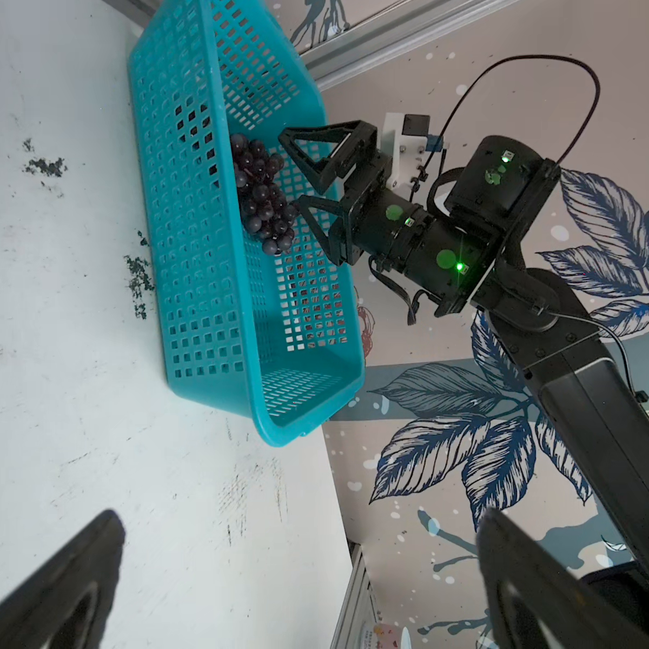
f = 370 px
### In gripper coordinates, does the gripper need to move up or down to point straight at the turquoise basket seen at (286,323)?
To aim directly at the turquoise basket seen at (286,323), the end effector must shift, in its own frame, down.

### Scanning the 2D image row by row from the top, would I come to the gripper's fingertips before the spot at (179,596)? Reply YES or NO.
YES.

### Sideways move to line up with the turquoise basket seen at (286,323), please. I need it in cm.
The left/right displacement of the turquoise basket seen at (286,323) relative to the tool tip is 1.4 centimeters to the left.

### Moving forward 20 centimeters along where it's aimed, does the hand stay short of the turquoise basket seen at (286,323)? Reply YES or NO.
YES

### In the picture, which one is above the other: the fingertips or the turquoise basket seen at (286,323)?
In the picture, the turquoise basket seen at (286,323) is above the fingertips.

